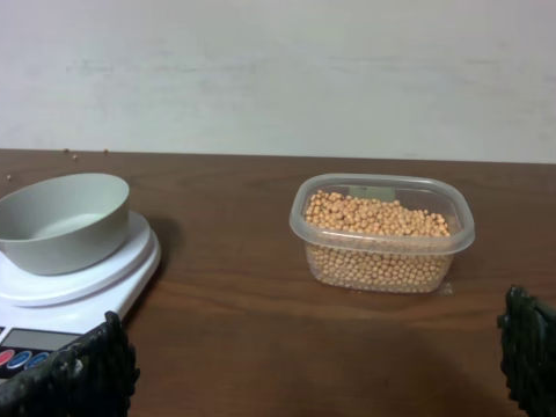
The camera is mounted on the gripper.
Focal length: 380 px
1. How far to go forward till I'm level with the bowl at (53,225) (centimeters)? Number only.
26.4
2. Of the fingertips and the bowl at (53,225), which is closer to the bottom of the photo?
The fingertips
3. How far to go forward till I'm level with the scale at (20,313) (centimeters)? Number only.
16.8
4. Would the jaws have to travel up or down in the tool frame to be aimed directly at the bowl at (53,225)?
down
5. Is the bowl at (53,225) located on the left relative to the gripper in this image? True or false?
True
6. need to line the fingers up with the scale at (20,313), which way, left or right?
left
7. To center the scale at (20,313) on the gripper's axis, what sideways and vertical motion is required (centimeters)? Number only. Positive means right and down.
[-23.3, 13.5]
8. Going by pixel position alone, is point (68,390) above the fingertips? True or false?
False
